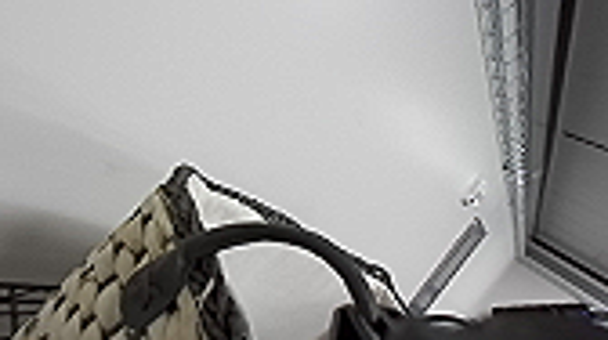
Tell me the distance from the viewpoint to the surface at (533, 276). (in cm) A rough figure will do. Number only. 349
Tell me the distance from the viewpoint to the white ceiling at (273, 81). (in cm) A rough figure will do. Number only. 48
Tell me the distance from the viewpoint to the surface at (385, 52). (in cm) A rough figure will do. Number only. 59
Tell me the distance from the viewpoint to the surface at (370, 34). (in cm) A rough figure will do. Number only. 55
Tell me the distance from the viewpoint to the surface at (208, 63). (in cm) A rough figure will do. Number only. 41
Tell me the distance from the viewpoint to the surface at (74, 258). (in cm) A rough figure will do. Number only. 43
